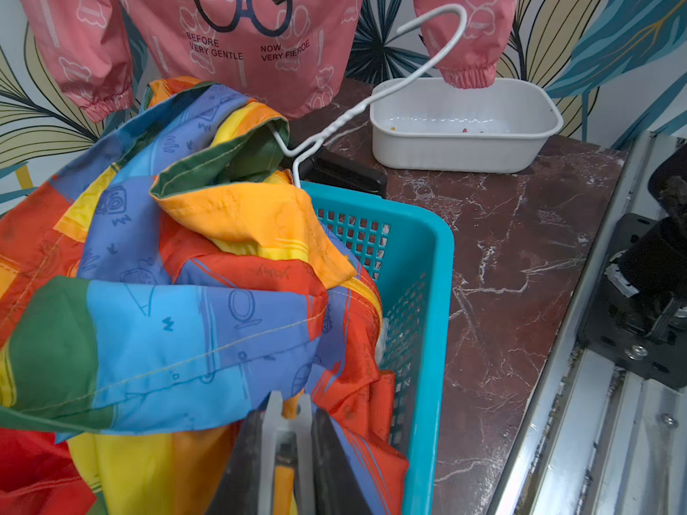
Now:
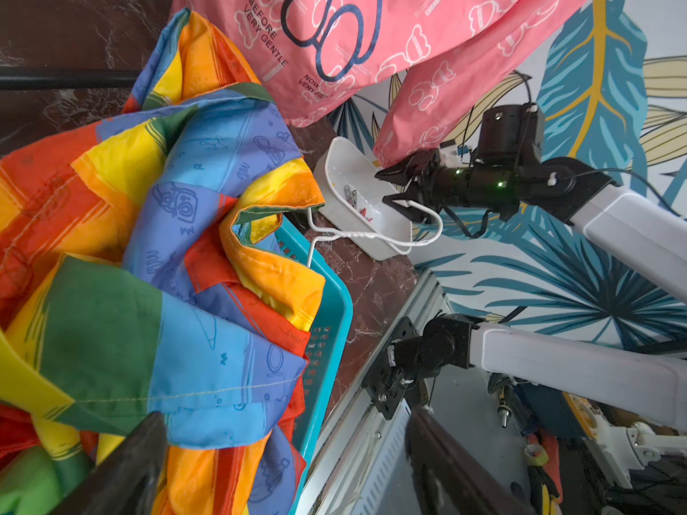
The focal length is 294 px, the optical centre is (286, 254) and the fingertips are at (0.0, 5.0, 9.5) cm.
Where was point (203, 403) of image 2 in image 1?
[155, 383]
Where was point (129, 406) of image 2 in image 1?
[78, 404]
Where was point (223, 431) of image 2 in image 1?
[183, 412]
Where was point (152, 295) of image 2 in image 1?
[79, 285]
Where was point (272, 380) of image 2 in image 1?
[246, 332]
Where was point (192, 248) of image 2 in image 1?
[165, 243]
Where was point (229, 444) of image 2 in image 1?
[186, 427]
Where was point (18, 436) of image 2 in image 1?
[67, 471]
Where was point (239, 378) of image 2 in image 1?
[201, 343]
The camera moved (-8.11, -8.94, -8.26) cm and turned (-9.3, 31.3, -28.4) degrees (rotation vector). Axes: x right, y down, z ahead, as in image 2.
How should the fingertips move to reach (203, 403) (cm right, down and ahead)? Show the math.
Same point in image 1: (155, 383)
Lens distortion: small
Without the rotation = (155, 383) rotated by (9.3, -31.3, 28.4) degrees = (-194, 218)
Parallax in x = -194 - 203 = -397 px
Pixels from centre = -194 - 286 = -480 px
Depth = (focal length * move right - pixels from centre * move ahead) / parallax = (294 * (-8.11) - (-480) * (-8.26)) / (-397) = (-2384.34 - 3964.8) / (-397) = -6349.14 / (-397) = 16.0 cm
Right of the camera ≈ -4.5 cm
Down from the camera ≈ 7.6 cm
From the fingertips = (right, down, depth) - fingertips = (-4.5, 7.6, 16.0) - (0.0, 5.0, 9.5) = (-4.5, 2.6, 6.5) cm
Between the fingers? no
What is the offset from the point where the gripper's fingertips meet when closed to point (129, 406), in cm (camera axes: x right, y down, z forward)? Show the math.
Same point in image 1: (78, 404)
Lens distortion: small
Without the rotation = (78, 404) rotated by (9.3, -31.3, 28.4) degrees = (-474, 180)
Parallax in x = -474 - 129 = -603 px
Pixels from centre = -474 - 286 = -760 px
Depth = (focal length * move right - pixels from centre * move ahead) / parallax = (294 * (-8.11) - (-760) * (-8.26)) / (-603) = (-2384.34 - 6277.6) / (-603) = -8661.94 / (-603) = 14.4 cm
Right of the camera ≈ -7.7 cm
Down from the camera ≈ 7.0 cm
From the fingertips = (right, down, depth) - fingertips = (-7.7, 7.0, 14.4) - (0.0, 5.0, 9.5) = (-7.7, 2.0, 4.9) cm
Between the fingers? no
